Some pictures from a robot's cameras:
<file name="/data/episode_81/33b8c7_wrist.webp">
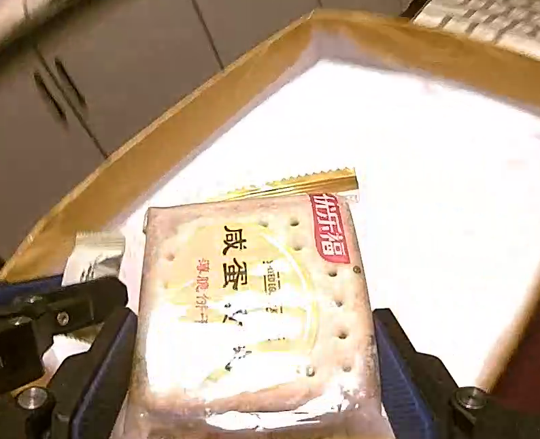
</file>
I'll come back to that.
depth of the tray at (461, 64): 24.5 cm
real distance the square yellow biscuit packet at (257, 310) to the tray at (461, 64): 22.5 cm
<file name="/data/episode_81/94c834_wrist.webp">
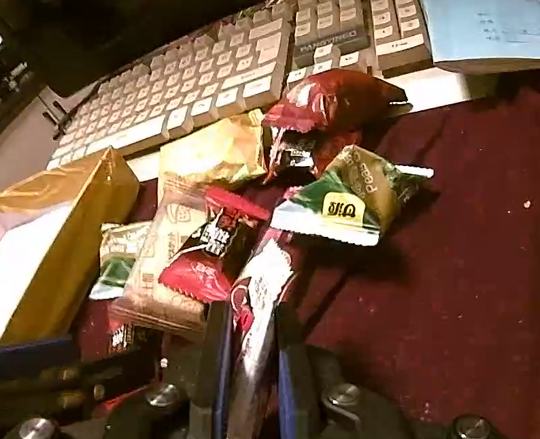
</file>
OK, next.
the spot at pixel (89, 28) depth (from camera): 40.0 cm
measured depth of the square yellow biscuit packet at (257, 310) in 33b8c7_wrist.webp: 11.2 cm
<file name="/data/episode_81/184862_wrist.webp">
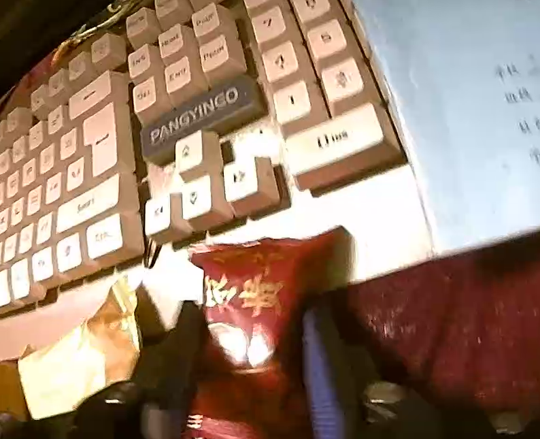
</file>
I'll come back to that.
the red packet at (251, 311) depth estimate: 11.3 cm
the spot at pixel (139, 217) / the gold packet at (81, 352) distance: 6.1 cm
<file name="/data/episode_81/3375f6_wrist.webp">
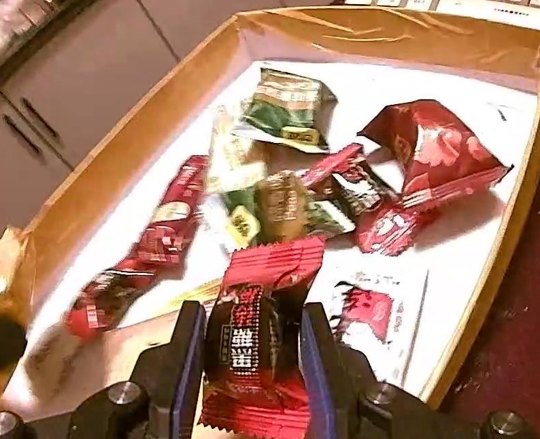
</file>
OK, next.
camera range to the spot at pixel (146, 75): 93.9 cm
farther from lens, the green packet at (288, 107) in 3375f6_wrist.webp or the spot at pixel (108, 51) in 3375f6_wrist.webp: The spot at pixel (108, 51) in 3375f6_wrist.webp
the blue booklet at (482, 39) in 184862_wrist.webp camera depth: 10.0 cm
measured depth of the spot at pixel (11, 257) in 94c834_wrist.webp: 34.8 cm
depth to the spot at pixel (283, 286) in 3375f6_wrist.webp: 11.3 cm
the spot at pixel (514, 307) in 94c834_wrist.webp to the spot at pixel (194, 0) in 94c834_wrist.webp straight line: 37.1 cm
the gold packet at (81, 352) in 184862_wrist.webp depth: 14.9 cm
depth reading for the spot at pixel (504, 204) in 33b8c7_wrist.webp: 19.2 cm
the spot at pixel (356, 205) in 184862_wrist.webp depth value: 13.7 cm
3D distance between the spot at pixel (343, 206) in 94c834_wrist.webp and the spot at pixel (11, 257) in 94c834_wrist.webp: 34.0 cm
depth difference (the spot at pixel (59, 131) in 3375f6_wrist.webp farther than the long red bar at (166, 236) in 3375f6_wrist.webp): 63.3 cm
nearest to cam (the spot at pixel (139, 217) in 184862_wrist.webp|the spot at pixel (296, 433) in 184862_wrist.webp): The spot at pixel (296, 433) in 184862_wrist.webp
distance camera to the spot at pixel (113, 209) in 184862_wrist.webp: 16.6 cm
